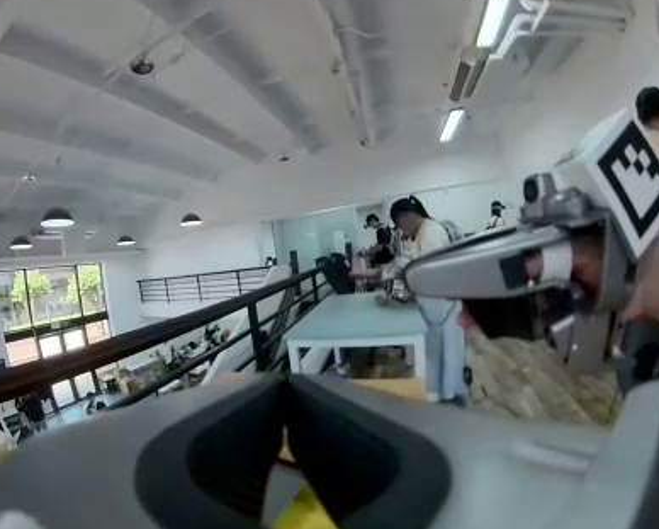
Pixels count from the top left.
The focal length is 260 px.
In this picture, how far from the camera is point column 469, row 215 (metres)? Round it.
5.28 m

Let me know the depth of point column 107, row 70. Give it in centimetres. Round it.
187 cm

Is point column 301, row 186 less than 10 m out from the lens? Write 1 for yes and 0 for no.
1

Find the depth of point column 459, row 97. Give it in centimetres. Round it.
273 cm

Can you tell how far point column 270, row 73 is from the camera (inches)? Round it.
114 in

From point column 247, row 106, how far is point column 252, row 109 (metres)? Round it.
0.15 m

